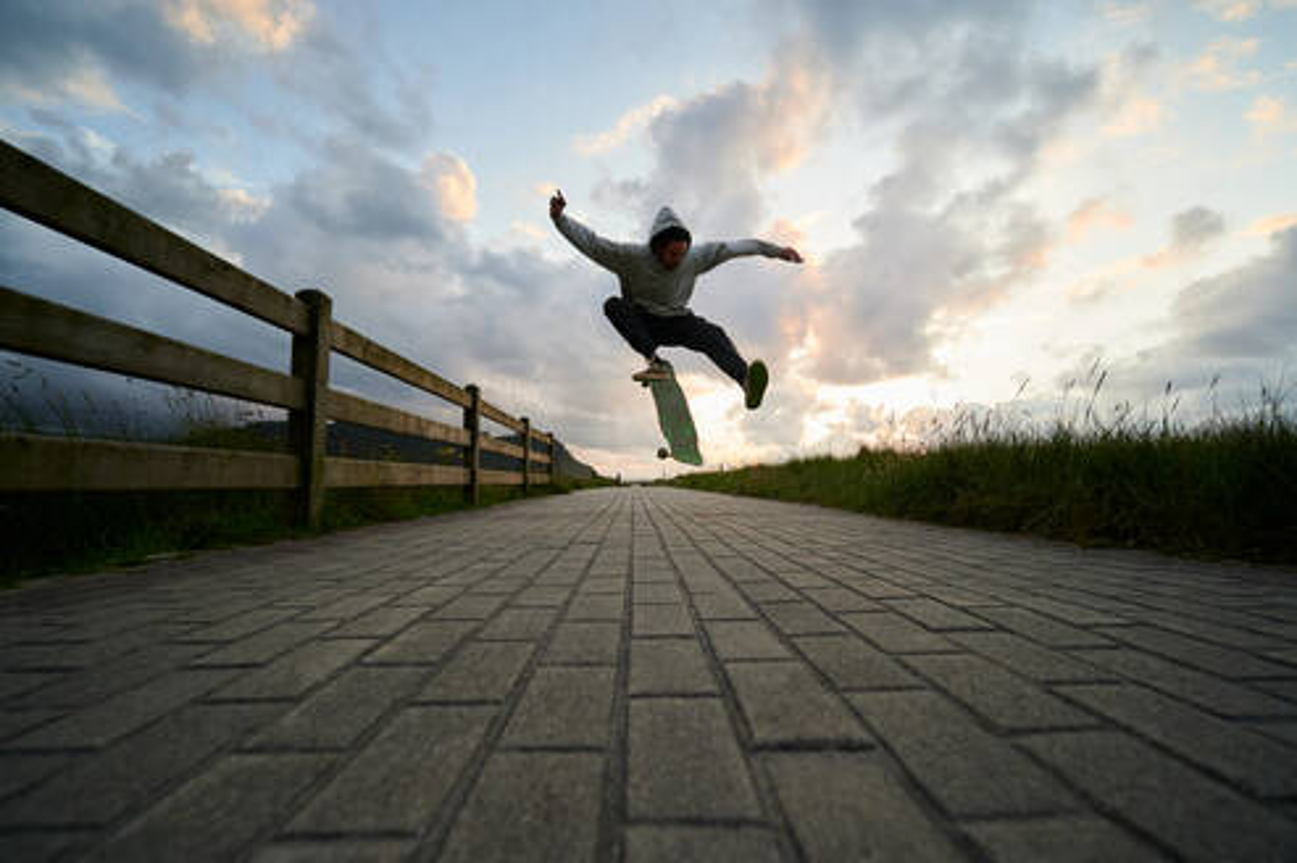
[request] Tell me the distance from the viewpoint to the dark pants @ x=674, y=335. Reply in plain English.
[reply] Relative to the camera, the dark pants @ x=674, y=335 sits at a depth of 365 centimetres.
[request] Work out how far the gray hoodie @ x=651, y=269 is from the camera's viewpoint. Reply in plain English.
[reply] The gray hoodie @ x=651, y=269 is at a depth of 341 centimetres.
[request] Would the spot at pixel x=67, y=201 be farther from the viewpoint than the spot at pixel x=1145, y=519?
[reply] No
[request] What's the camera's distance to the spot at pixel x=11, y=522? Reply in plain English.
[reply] In this image, the depth of the spot at pixel x=11, y=522 is roughly 162 centimetres.
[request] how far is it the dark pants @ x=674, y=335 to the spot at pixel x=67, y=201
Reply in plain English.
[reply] A straight line from the dark pants @ x=674, y=335 to the spot at pixel x=67, y=201 would be 260 centimetres long.
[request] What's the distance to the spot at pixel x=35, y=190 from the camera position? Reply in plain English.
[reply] The depth of the spot at pixel x=35, y=190 is 148 centimetres.
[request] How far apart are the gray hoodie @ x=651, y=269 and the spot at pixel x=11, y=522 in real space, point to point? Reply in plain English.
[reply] The distance of the gray hoodie @ x=651, y=269 from the spot at pixel x=11, y=522 is about 261 centimetres.
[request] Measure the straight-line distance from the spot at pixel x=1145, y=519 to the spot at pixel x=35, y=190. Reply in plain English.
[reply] The spot at pixel x=1145, y=519 and the spot at pixel x=35, y=190 are 304 centimetres apart.
